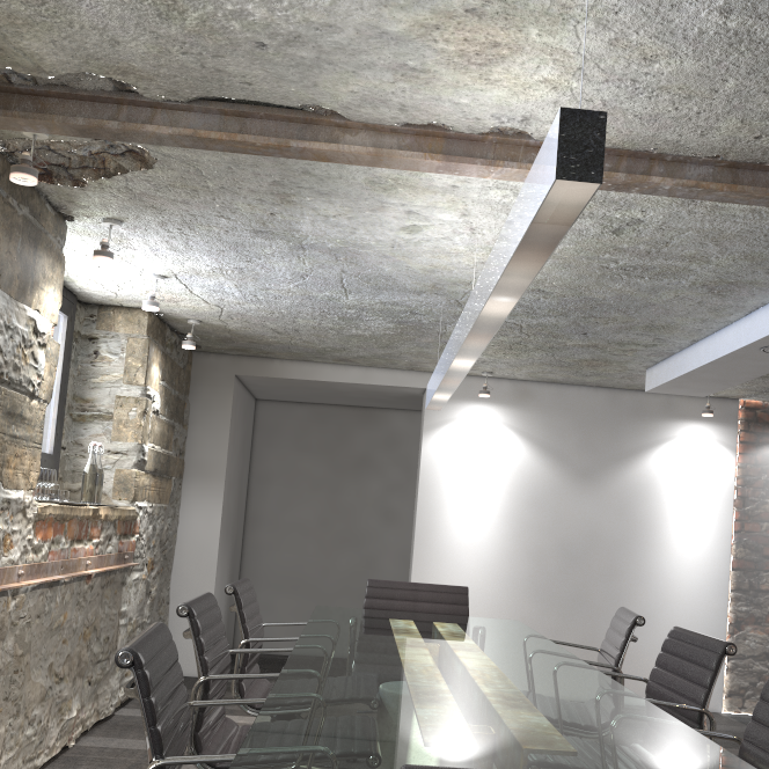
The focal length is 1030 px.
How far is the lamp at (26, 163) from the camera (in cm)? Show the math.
Edge pixels: (33, 133), (26, 187)
True size ≈ 15.5 cm
Size in the image = √((33 - 26)² + (187 - 133)²) = 54 px
Depth = focal length · true size / size in the image = 1030 · 15.5 / 54 = 295.6 cm
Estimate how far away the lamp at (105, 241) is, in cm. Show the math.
Edge pixels: (113, 217), (102, 258)
True size ≈ 16.0 cm
Size in the image = √((113 - 102)² + (258 - 217)²) = 42 px
Depth = focal length · true size / size in the image = 1030 · 16.0 / 42 = 392.4 cm
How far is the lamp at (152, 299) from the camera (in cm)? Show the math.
Edge pixels: (159, 274), (150, 312)
True size ≈ 18.2 cm
Size in the image = √((159 - 150)² + (312 - 274)²) = 39 px
Depth = focal length · true size / size in the image = 1030 · 18.2 / 39 = 480.7 cm
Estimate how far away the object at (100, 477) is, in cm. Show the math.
Edge pixels: (101, 444), (99, 504)
True size ≈ 28.5 cm
Size in the image = √((101 - 99)² + (504 - 444)²) = 60 px
Depth = focal length · true size / size in the image = 1030 · 28.5 / 60 = 489.2 cm
